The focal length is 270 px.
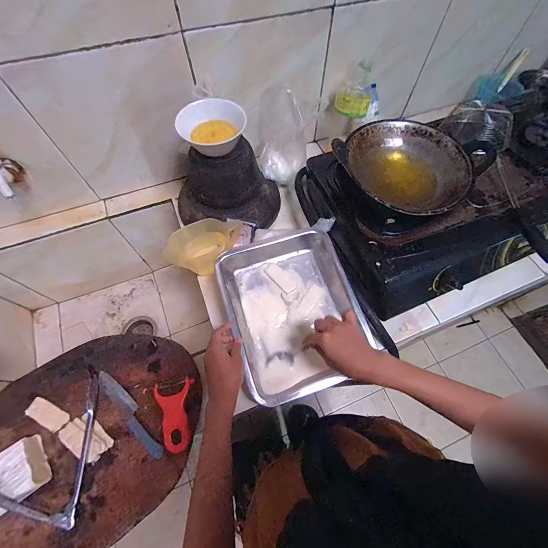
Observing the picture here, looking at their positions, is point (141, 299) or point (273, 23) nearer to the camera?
point (273, 23)

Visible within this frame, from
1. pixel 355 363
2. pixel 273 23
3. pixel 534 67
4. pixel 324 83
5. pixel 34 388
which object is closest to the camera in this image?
pixel 355 363

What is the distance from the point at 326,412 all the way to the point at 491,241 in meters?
0.946

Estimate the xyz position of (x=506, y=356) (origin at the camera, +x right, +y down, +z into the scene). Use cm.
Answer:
(110.3, 39.4, 126.5)

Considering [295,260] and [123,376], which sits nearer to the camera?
[123,376]

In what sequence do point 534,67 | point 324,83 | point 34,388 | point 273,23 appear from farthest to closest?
1. point 534,67
2. point 324,83
3. point 273,23
4. point 34,388

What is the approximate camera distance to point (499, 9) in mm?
683

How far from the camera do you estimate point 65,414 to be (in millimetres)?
465

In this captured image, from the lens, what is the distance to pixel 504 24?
0.706 m

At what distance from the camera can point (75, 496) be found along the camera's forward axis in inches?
15.85

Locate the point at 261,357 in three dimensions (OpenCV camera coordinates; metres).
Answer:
(-0.022, 0.159, 0.520)

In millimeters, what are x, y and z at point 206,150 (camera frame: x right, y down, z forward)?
(-129, -237, 538)

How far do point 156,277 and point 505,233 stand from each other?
36.84 inches

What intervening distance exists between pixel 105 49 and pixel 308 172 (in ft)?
1.353

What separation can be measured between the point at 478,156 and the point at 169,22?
0.640 metres

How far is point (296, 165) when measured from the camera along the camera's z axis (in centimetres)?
65.9

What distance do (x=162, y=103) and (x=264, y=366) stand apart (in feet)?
1.846

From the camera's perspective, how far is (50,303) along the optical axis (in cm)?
86.7

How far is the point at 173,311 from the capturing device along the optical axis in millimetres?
872

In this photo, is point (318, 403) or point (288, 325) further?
point (318, 403)

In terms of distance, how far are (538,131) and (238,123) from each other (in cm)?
69.0

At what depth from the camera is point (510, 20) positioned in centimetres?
70.1

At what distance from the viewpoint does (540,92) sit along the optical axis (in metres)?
0.856
